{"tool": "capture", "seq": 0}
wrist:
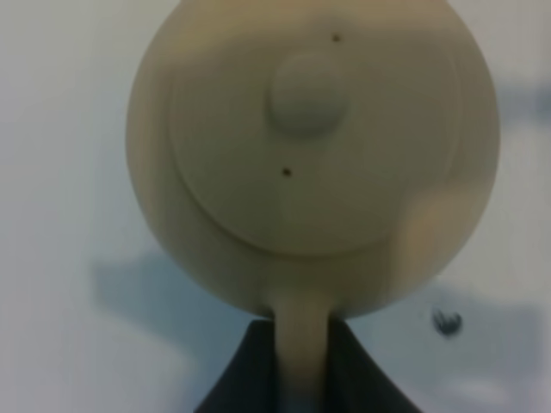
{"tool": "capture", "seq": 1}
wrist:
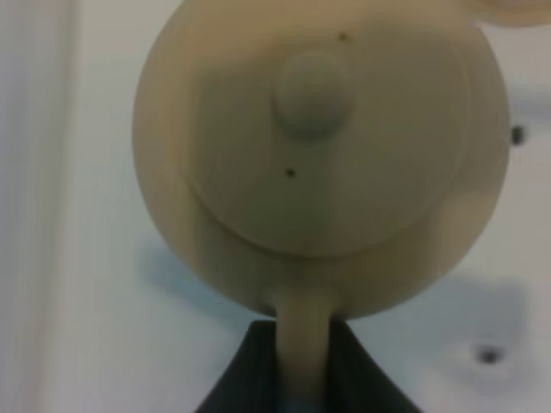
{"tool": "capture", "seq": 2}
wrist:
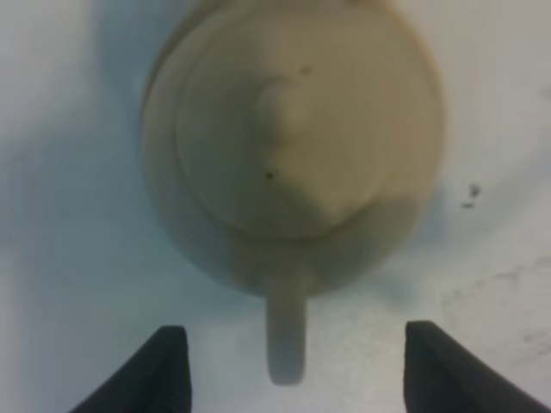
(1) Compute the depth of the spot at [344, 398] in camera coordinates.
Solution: Roughly 203 millimetres from the viewpoint.
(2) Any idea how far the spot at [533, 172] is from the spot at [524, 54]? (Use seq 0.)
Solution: Around 42 millimetres, point to point.
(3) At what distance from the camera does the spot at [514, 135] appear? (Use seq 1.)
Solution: 220 millimetres, roughly.
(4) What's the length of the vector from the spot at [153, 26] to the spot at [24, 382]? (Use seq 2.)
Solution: 148 millimetres or so.
